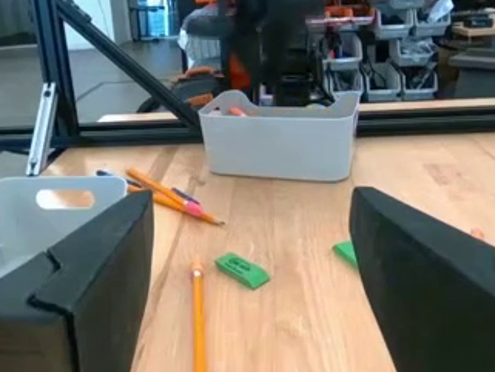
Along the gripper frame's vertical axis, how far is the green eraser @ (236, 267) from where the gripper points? Move the gripper 0.212 m down.
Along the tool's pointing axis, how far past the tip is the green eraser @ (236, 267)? Still 0.262 m.
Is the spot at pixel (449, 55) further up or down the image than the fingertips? In the image, the spot at pixel (449, 55) appears further up.
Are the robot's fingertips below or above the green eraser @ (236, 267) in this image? In the image, the robot's fingertips are above the green eraser @ (236, 267).
